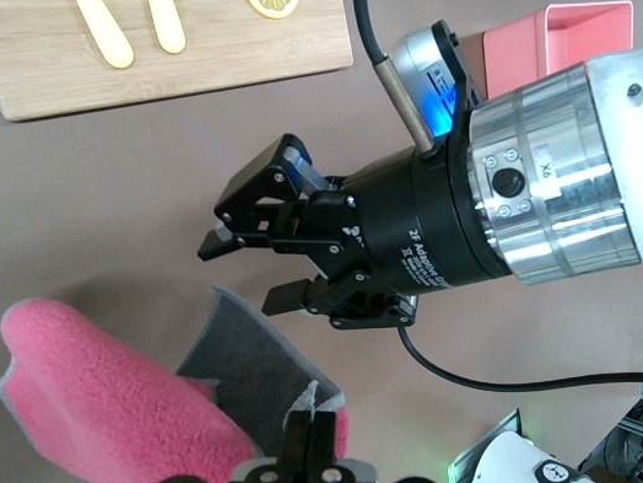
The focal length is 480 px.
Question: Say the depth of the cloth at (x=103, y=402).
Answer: Approx. 0.233 metres.

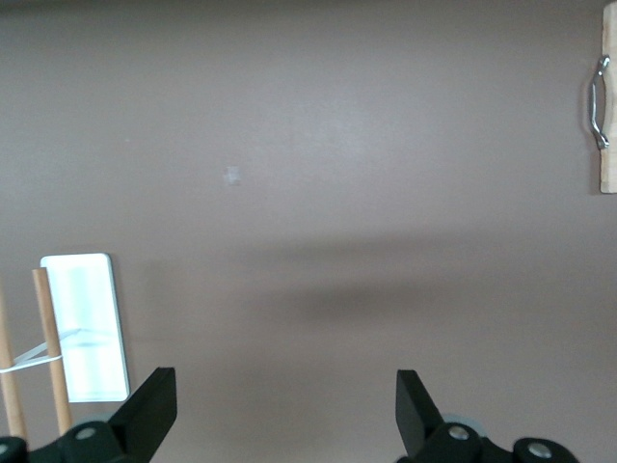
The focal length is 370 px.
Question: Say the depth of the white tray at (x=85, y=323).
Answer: Approx. 0.583 metres.

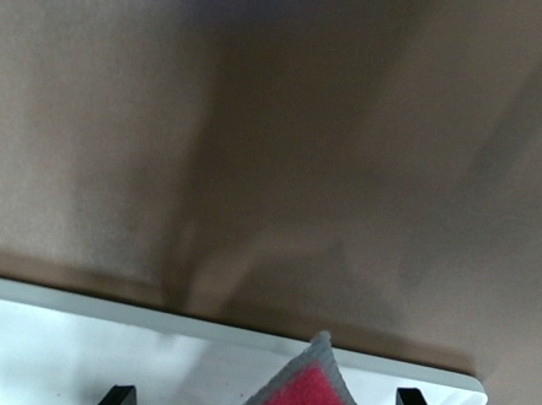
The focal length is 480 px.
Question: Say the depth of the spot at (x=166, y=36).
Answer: Approx. 0.123 metres.

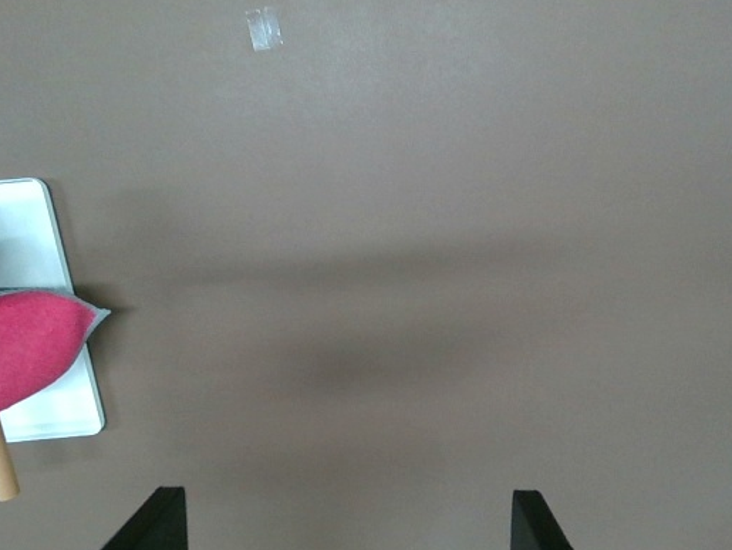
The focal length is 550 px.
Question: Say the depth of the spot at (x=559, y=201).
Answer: Approx. 0.479 metres.

